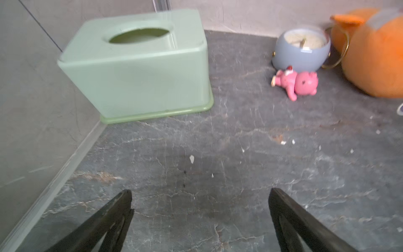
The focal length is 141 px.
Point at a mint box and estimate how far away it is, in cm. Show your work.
Location: (139, 70)
Edge pixels: (67, 75), (207, 57)
Span in the image = sqrt((207 - 67)^2 + (75 - 57)^2) = 141 px
Actual span: about 17.1 cm
Depth = focal length * actual span / span in the image = 141 * 17.1 / 141 = 17.1 cm
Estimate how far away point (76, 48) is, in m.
0.174
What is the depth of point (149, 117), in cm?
23.2
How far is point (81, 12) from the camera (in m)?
0.227
